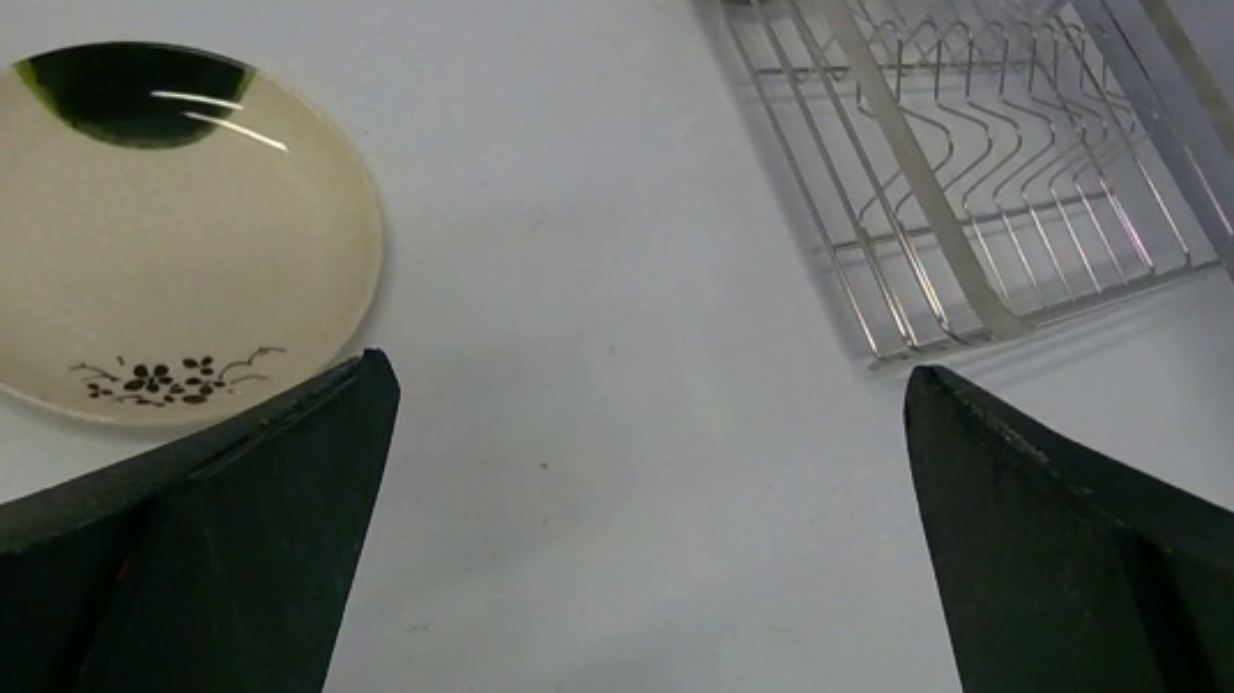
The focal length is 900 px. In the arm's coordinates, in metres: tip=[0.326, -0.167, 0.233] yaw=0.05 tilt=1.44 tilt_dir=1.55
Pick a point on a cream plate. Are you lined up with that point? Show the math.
Cream plate: at (166, 231)
Where the gripper would land, going straight down: (369, 602)
Offset right in the picture ≈ -0.098 m
Offset up in the picture ≈ 0.121 m
Picture right, in the arm's axes = (cos(yaw), sin(yaw)) = (cos(0.05), sin(0.05)) = (0.999, 0.050)
Picture up, in the arm's axes = (-sin(yaw), cos(yaw)) = (-0.050, 0.999)
Move = offset right · picture right + offset up · picture up = -0.098 · (0.999, 0.050) + 0.121 · (-0.050, 0.999) = (-0.104, 0.116) m
New position = tip + move = (0.326, -0.167) + (-0.104, 0.116) = (0.222, -0.051) m
Length of the move = √((-0.104)² + 0.116²) = 0.156 m
Lined up (within 0.02 m)? 0.156 ≥ 0.02, so no
